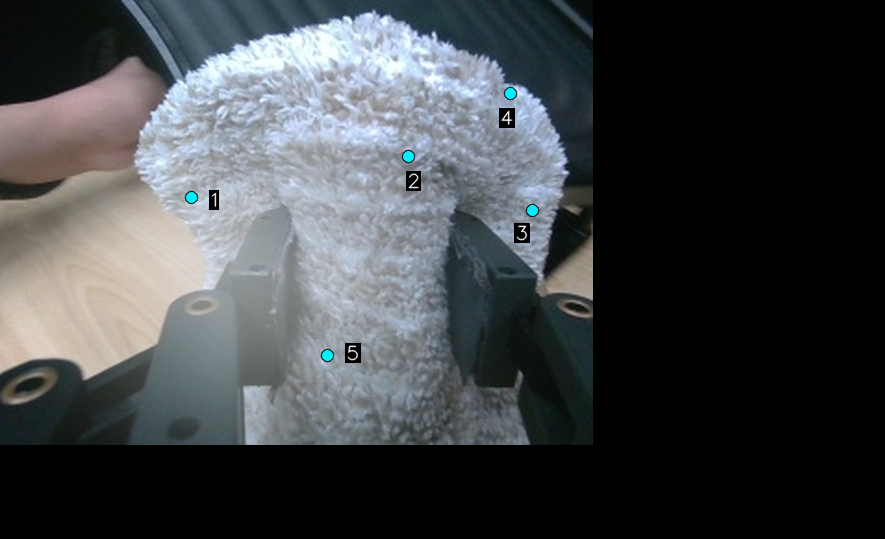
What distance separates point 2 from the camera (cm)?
8.4 centimeters
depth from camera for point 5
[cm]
8.7 centimeters
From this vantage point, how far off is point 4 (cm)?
9.3 centimeters
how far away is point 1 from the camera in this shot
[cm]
10.6 centimeters
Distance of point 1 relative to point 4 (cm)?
8.3 centimeters
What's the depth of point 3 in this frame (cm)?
10.5 centimeters
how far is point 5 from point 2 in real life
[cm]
4.6 centimeters
